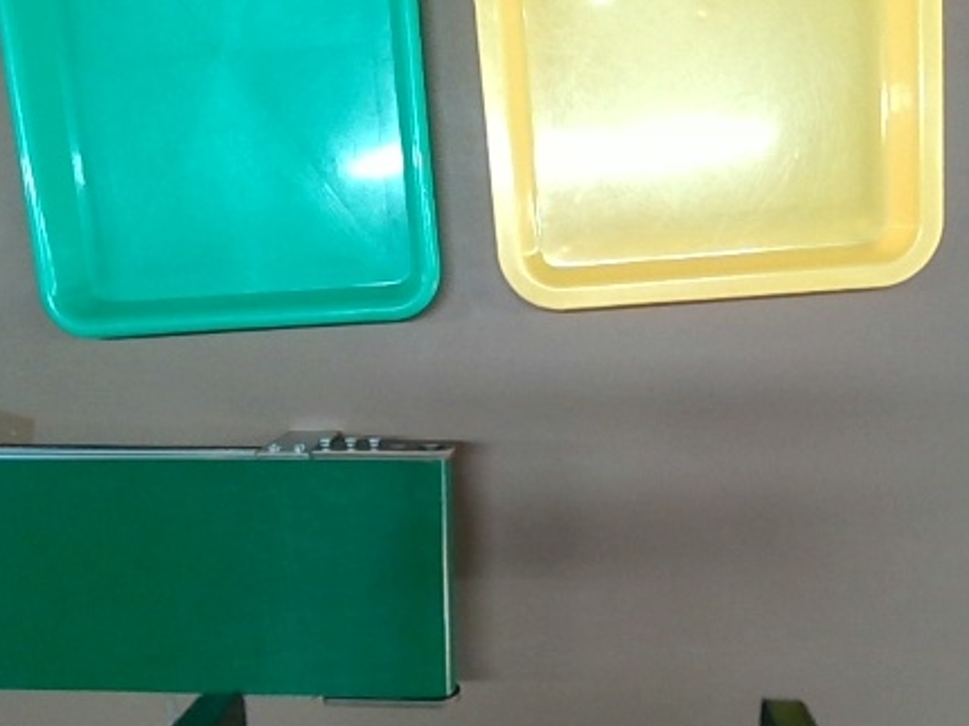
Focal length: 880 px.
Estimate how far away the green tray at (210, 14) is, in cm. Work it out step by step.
Actual size ≈ 25.2 cm
Opposite edges: (13, 102), (421, 70)
Size in the image = sqrt((421 - 13)^2 + (102 - 70)^2) = 409 px
Distance = focal length * actual size / size in the image = 880 * 25.2 / 409 = 54.2 cm
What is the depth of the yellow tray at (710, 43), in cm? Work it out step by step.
Actual size ≈ 26.5 cm
Opposite edges: (485, 83), (940, 83)
Size in the image = 940 - 485 = 455 px
Distance = focal length * actual size / size in the image = 880 * 26.5 / 455 = 51.3 cm
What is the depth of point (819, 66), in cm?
52.3
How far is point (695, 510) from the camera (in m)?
0.573
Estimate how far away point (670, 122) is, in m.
0.533
